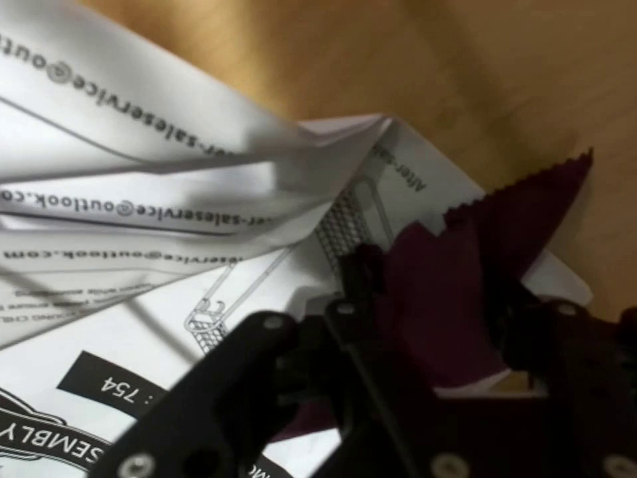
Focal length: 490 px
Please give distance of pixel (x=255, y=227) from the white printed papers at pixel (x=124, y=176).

around 0.042 m

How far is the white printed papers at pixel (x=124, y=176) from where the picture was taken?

around 0.147 m

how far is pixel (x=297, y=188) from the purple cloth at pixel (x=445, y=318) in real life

around 0.064 m

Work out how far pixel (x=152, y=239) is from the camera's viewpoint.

around 0.155 m

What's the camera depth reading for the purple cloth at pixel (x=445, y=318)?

around 0.157 m

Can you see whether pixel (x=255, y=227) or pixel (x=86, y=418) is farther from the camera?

pixel (x=86, y=418)

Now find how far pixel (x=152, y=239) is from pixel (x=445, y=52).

around 0.104 m

